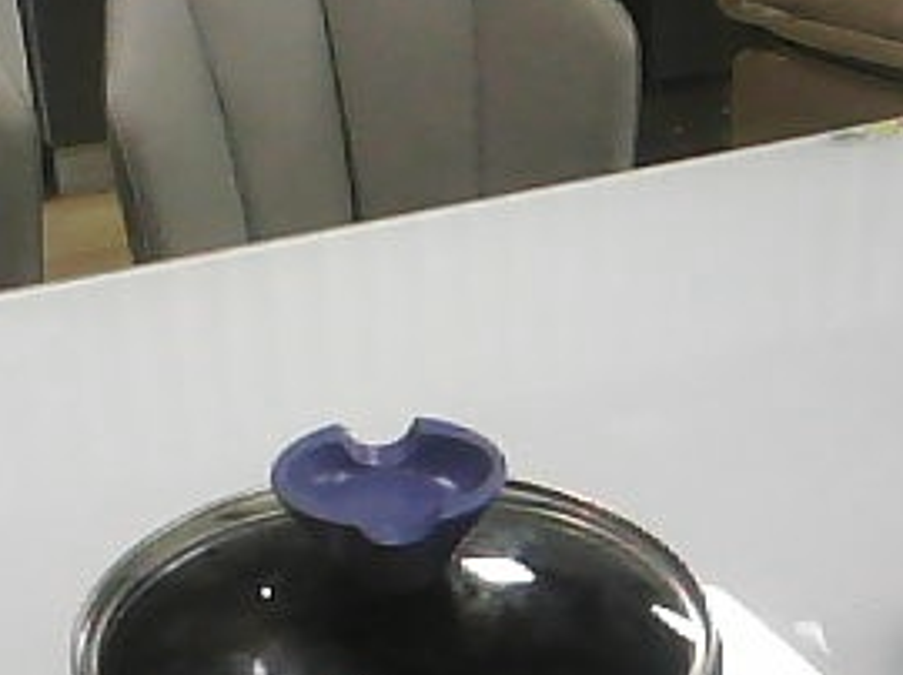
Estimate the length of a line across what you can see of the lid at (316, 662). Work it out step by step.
True size ≈ 16.8 cm
Edge pixels: (75, 672), (716, 648)
Size in pixels = √((716 - 75)² + (672 - 648)²) = 641 px
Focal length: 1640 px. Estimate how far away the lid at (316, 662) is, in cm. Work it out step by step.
Depth = focal length × true size / size in pixels = 1640 × 16.8 / 641 = 43.0 cm
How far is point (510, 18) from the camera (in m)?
1.431
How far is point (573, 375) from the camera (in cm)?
79.8
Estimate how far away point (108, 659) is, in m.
0.448
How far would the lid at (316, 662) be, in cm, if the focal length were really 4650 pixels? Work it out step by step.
Depth = focal length × true size / size in pixels = 4650 × 16.8 / 641 = 121.9 cm
